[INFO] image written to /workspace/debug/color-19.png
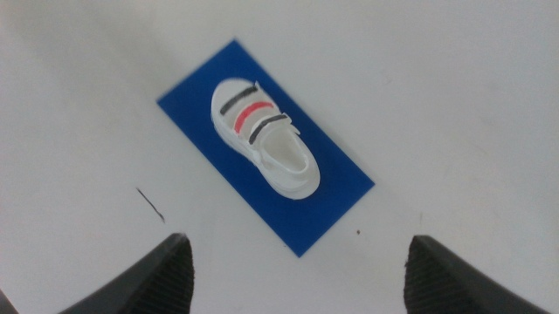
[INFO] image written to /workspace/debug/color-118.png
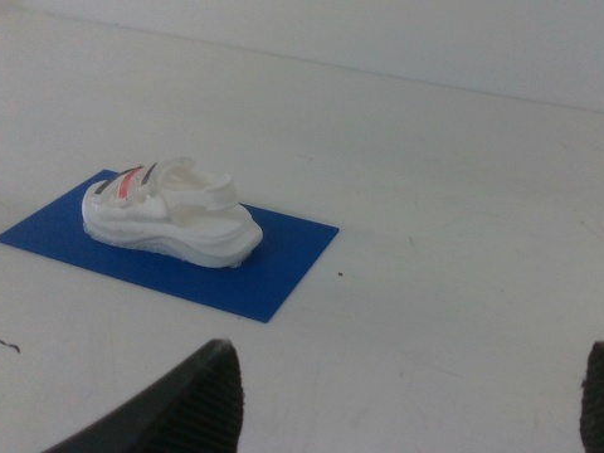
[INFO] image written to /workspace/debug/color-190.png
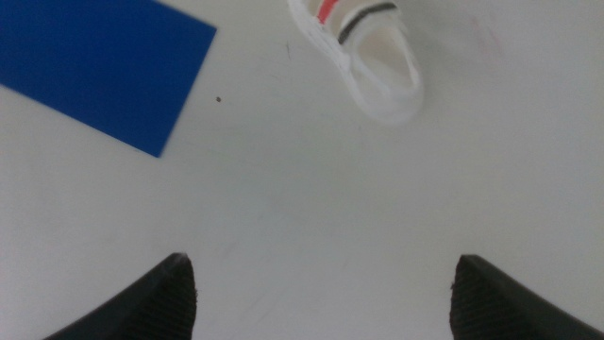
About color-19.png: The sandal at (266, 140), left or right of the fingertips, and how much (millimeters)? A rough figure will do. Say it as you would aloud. eighteen millimetres to the left
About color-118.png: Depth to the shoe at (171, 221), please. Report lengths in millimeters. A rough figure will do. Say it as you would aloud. three hundred thirty-six millimetres
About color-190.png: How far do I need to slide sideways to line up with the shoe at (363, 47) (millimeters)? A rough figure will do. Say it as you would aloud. thirty-six millimetres to the right
